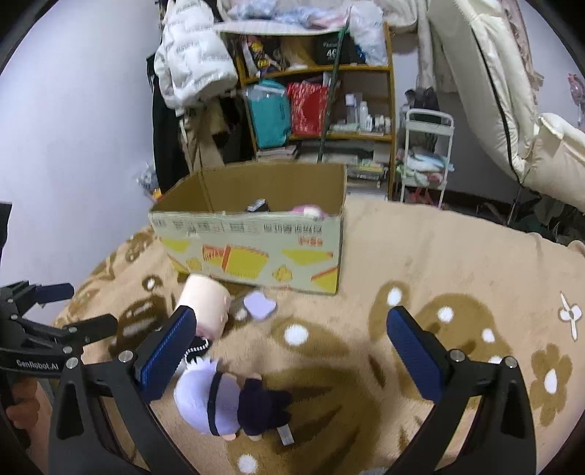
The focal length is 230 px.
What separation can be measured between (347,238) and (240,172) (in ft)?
0.659

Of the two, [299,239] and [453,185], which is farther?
[453,185]

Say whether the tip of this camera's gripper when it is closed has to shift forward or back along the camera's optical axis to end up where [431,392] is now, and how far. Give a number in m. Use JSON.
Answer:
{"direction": "back", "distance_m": 0.074}

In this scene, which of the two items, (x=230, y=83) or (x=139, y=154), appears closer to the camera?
(x=230, y=83)

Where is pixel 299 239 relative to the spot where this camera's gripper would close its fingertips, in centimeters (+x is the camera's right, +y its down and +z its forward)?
(0.7, -3.9, 9.1)

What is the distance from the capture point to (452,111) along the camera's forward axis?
2.601ft

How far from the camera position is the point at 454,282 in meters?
0.247

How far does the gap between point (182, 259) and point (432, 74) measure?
3.920 feet

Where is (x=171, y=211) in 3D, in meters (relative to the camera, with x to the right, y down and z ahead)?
(-0.176, -0.046, 0.297)

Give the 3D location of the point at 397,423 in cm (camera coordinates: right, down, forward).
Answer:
(9.7, 16.6, 13.9)

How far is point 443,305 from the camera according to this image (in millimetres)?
226

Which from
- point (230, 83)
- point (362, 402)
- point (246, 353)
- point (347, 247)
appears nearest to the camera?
point (362, 402)

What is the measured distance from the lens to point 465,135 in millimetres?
841

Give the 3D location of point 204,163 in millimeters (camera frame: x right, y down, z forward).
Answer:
(-452, -414, 1074)

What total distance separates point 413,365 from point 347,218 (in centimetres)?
34.4

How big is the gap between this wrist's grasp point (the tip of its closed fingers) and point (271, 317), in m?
0.138

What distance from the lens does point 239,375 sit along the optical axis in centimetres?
20.1

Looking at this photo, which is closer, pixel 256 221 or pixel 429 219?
pixel 256 221

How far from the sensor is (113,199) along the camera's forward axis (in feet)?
3.024

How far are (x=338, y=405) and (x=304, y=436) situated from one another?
0.148ft

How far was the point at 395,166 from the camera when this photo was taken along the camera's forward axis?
0.917 meters

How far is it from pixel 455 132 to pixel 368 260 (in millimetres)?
1140

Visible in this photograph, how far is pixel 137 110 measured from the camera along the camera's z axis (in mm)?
883

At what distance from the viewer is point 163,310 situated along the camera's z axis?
270 millimetres

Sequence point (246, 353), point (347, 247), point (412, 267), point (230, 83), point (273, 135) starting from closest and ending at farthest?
point (246, 353)
point (412, 267)
point (347, 247)
point (230, 83)
point (273, 135)

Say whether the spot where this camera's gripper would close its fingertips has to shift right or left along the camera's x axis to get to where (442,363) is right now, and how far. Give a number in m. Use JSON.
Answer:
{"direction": "right", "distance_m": 0.052}

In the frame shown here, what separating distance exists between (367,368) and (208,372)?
0.153 meters
